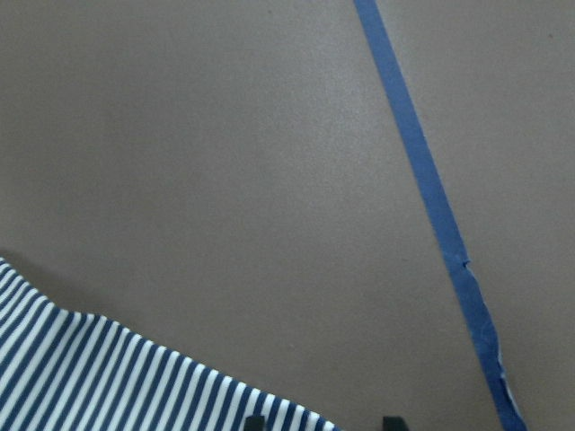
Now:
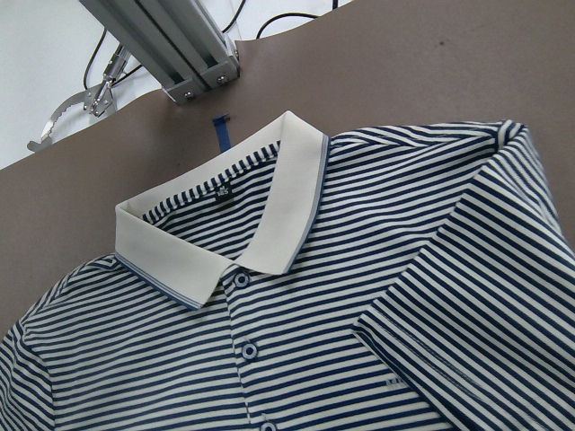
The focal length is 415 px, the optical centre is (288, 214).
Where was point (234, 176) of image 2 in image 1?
out of view
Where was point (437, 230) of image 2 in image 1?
out of view
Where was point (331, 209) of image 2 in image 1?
out of view
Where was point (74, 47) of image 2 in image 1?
out of view
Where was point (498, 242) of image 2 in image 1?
out of view
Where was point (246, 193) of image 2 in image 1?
out of view
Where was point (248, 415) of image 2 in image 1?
out of view
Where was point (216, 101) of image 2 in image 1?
out of view
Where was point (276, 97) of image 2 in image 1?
out of view
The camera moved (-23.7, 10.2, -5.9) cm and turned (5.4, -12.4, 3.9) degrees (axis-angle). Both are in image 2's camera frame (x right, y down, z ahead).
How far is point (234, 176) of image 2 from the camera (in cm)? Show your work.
Match in image 1: out of view, so can't triangulate
Depth ≈ 32.5 cm
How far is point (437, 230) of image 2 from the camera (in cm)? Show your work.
Match in image 1: out of view, so can't triangulate
Depth ≈ 26.8 cm
